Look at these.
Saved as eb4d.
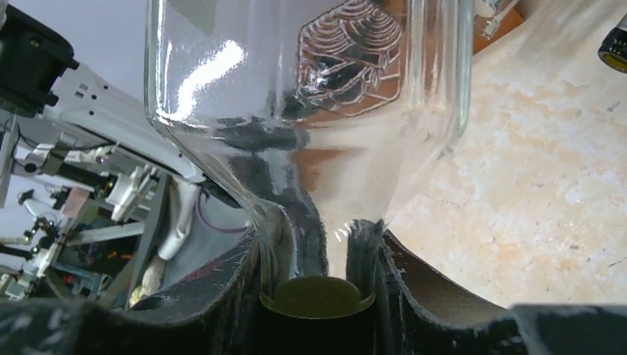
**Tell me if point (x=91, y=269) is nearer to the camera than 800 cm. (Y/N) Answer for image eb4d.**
Y

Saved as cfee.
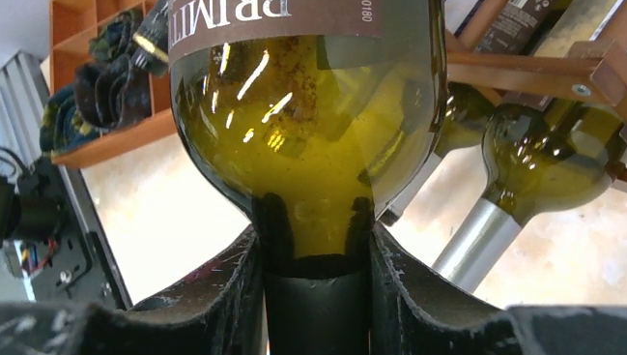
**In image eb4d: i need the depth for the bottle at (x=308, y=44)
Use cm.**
7.4 cm.

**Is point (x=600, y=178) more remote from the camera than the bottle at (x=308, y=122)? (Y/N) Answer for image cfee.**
Y

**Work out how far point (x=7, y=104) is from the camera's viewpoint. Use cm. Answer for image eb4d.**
43.8 cm, roughly.

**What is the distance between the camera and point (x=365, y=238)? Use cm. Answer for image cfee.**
It's roughly 10.6 cm from the lens.

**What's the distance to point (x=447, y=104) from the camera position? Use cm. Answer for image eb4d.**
The camera is 8.1 cm from point (x=447, y=104).

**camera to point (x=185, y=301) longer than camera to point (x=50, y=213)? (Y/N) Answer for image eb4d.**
N

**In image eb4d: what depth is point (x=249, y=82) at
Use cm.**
Somewhere near 7.5 cm.

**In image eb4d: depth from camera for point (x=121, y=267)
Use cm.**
Maybe 344.0 cm.

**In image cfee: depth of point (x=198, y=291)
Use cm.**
Maybe 7.5 cm.

